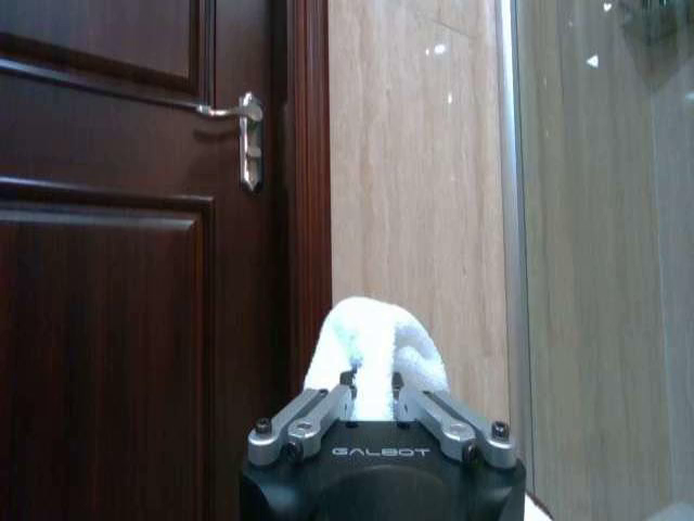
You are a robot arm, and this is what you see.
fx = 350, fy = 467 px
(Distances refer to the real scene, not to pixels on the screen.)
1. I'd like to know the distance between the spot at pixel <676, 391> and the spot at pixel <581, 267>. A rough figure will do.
600 millimetres
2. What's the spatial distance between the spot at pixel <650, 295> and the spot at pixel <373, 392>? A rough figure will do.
1501 millimetres
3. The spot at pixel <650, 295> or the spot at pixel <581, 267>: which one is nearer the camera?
The spot at pixel <581, 267>
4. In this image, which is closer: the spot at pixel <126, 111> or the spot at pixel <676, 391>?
The spot at pixel <126, 111>
